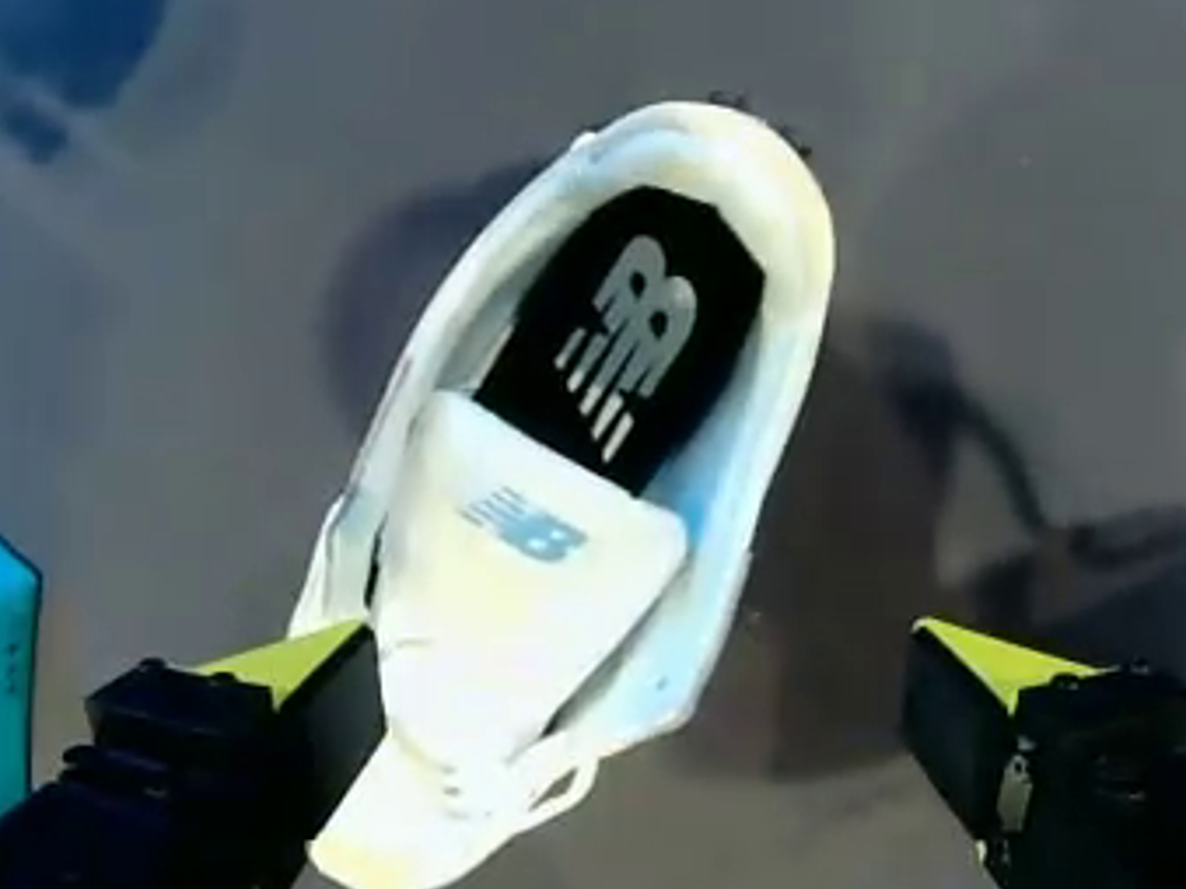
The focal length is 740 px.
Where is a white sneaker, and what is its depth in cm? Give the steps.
Position in the image: (540, 526)
Endpoints: (377, 424), (740, 589)
Span in pixels = sqrt((740 - 377)^2 + (589 - 424)^2) = 399 px
True span ≈ 8.9 cm
Distance = focal length * true span / span in pixels = 740 * 8.9 / 399 = 16.5 cm
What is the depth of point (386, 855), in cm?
18.4
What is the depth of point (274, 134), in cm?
24.1
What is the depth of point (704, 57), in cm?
24.5
